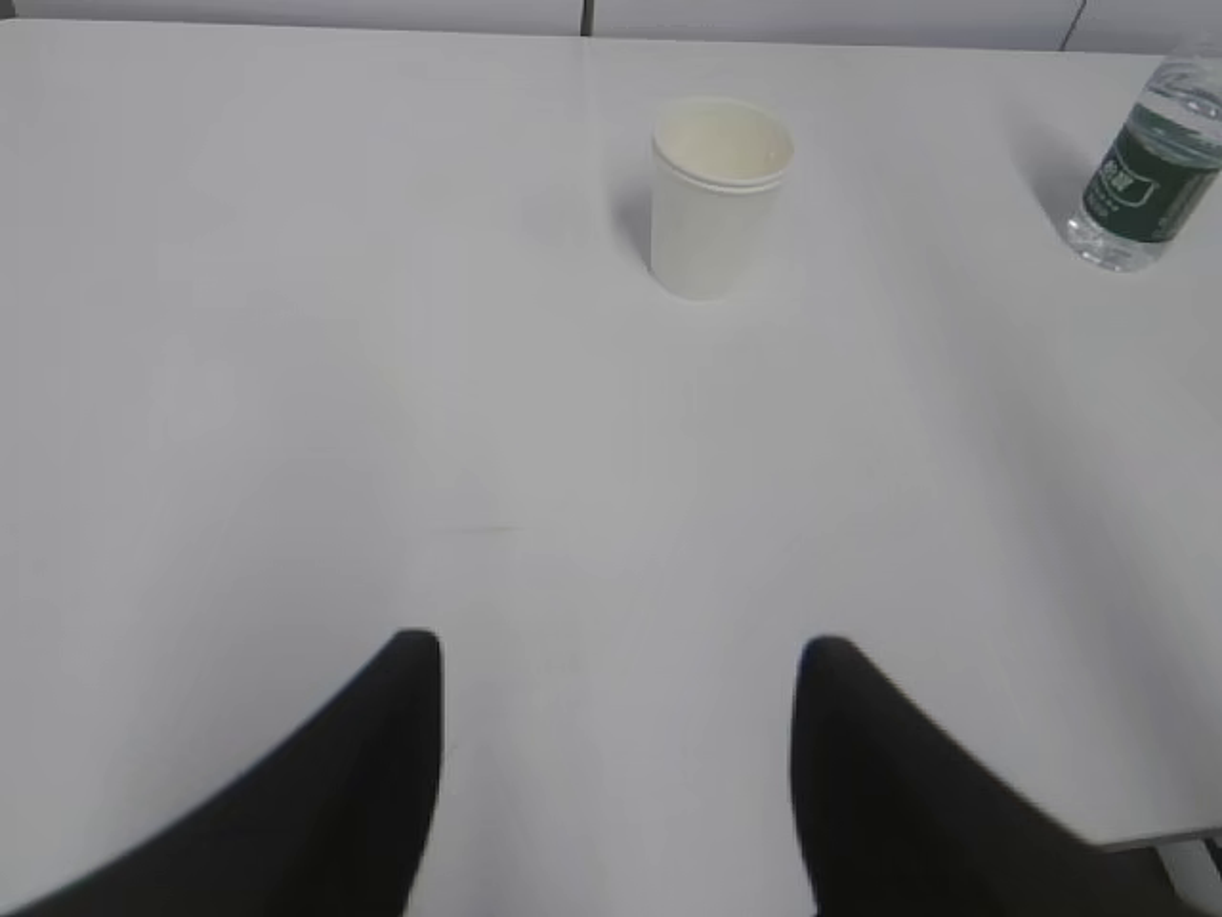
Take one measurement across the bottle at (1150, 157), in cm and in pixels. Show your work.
Actual size ≈ 5.7 cm
Opposite edges: (1115, 135), (1206, 192)
Apparent size = √((1206 - 1115)² + (192 - 135)²) = 107 px
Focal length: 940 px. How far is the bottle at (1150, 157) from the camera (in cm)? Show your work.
Distance = focal length × actual size / apparent size = 940 × 5.7 / 107 = 50.1 cm
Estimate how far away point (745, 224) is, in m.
0.470
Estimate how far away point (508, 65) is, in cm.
64.7
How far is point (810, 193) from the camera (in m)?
0.588
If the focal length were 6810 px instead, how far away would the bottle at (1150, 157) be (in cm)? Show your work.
Distance = focal length × actual size / apparent size = 6810 × 5.7 / 107 = 362.8 cm
